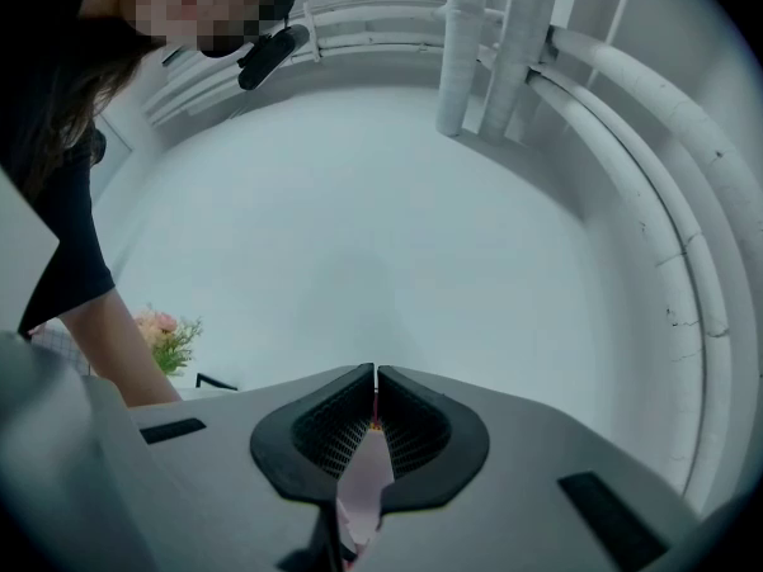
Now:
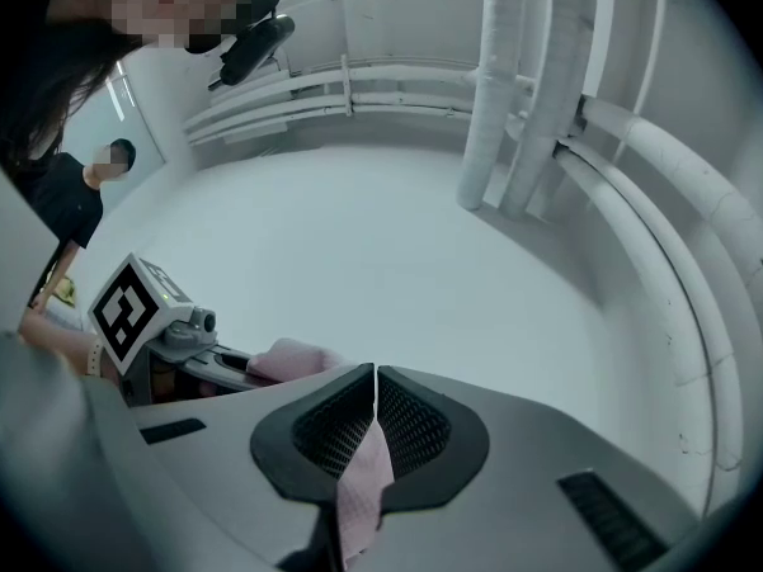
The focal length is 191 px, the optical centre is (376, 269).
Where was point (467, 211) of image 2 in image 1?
[448, 137]
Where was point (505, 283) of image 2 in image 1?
[489, 196]
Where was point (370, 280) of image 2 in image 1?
[364, 204]
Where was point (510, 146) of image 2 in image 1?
[485, 75]
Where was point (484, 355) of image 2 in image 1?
[476, 255]
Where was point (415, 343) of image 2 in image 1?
[414, 249]
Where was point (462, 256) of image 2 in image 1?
[447, 176]
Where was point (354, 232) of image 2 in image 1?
[342, 166]
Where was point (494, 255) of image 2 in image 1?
[476, 174]
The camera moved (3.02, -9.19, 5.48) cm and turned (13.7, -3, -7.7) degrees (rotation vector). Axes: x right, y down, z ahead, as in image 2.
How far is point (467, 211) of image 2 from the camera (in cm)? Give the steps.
Same point in image 1: (448, 137)
Lens distortion: too large to triangulate
Estimated depth ≈ 73.8 cm
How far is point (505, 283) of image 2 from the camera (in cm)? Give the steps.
Same point in image 1: (489, 196)
Lens distortion: too large to triangulate
Estimated depth ≈ 52.0 cm
